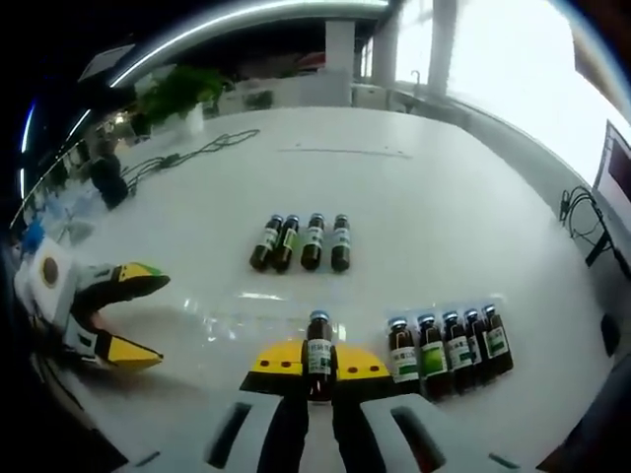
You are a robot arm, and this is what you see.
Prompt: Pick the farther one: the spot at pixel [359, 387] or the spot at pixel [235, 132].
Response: spot at pixel [235, 132]

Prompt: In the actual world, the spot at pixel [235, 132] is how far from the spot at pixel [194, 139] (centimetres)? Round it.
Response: 17

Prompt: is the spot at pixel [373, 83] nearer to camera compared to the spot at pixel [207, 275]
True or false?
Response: false

